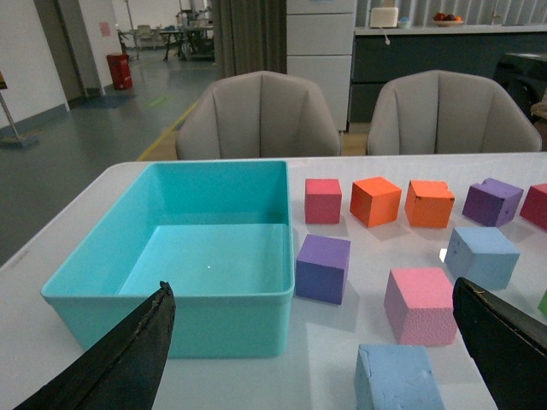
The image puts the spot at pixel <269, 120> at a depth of 105.9 centimeters.
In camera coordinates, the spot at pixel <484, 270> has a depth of 42.8 centimeters.
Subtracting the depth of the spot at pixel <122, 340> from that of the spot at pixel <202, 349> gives 28.0 centimeters.
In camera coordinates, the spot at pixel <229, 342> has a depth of 34.6 centimeters.
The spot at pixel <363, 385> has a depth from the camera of 28.9 centimeters.
